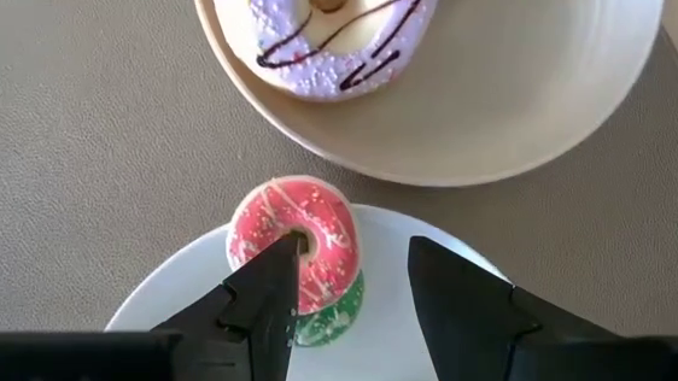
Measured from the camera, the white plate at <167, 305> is 15.5 cm away.
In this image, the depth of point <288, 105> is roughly 15.9 cm.
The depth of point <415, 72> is 18.5 cm.
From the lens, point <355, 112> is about 17.7 cm away.
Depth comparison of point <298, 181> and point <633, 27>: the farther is point <633, 27>.
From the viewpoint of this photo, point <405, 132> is 17.8 cm away.
